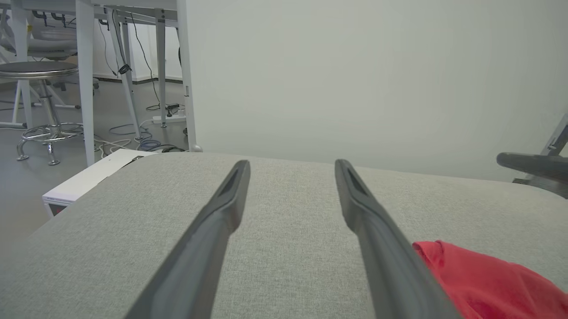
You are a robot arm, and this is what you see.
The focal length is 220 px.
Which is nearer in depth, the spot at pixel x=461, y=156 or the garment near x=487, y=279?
The garment near x=487, y=279.

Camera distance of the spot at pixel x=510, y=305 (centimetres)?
18.0 centimetres.

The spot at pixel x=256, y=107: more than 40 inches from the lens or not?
No.

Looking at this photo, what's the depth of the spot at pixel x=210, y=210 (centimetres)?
7.5 centimetres.

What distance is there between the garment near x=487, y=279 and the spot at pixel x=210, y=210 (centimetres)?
27.6 centimetres.

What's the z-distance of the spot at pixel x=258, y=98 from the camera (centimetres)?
69.5 centimetres.

